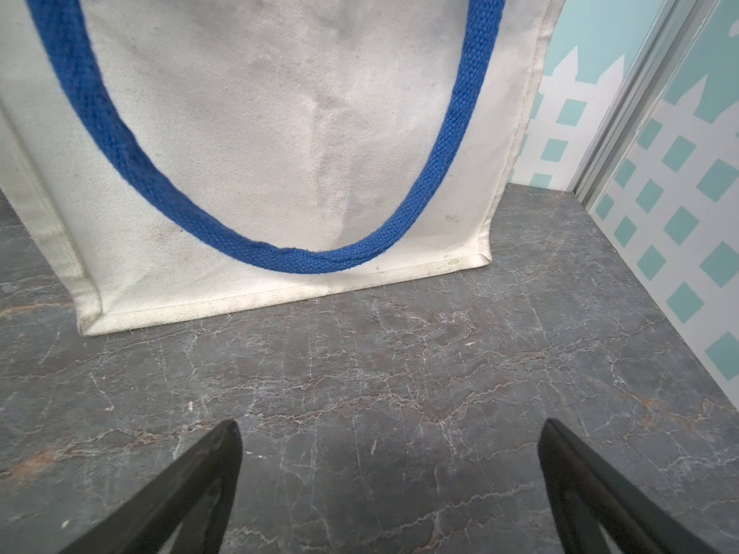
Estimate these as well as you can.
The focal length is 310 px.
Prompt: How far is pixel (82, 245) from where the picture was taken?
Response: roughly 19.4 cm

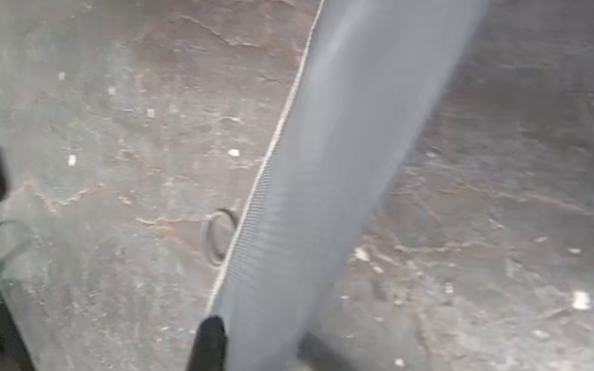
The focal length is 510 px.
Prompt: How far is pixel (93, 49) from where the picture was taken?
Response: roughly 31.5 cm

